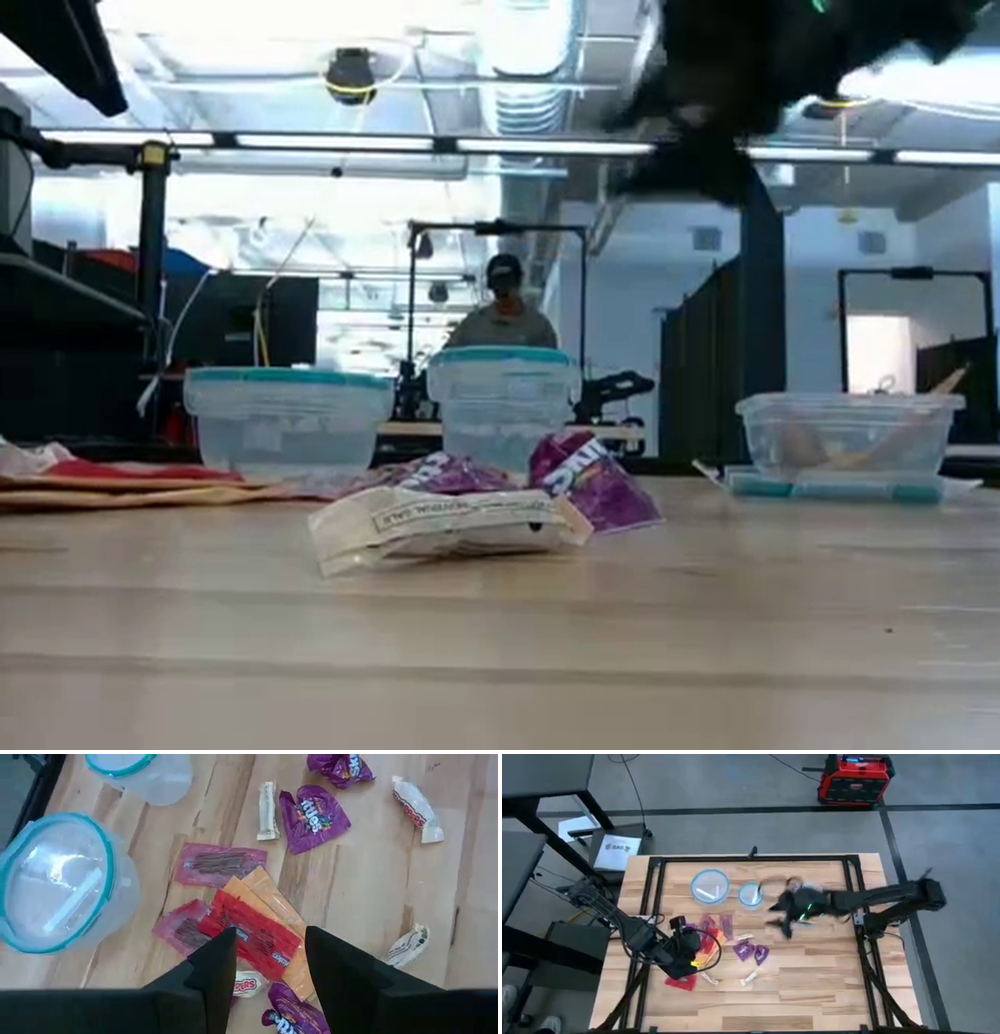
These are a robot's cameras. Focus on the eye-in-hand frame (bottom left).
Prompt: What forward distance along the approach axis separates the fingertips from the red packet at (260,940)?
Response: About 15.3 centimetres, forward only.

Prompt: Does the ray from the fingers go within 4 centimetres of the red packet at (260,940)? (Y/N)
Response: N.

